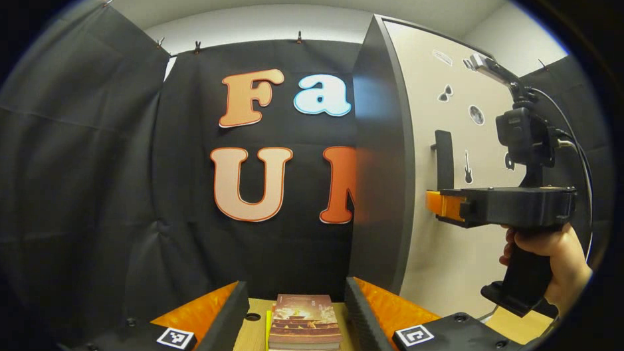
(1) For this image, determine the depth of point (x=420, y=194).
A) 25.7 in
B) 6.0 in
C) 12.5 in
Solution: C
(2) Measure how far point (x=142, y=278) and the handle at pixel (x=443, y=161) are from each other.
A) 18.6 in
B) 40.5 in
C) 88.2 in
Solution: B
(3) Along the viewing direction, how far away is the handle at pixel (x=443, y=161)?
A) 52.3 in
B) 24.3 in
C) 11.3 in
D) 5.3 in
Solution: C
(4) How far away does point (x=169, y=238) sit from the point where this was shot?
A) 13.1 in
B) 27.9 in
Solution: B
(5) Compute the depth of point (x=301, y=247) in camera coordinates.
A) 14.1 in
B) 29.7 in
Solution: B
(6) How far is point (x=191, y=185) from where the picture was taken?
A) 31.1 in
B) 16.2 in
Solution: A
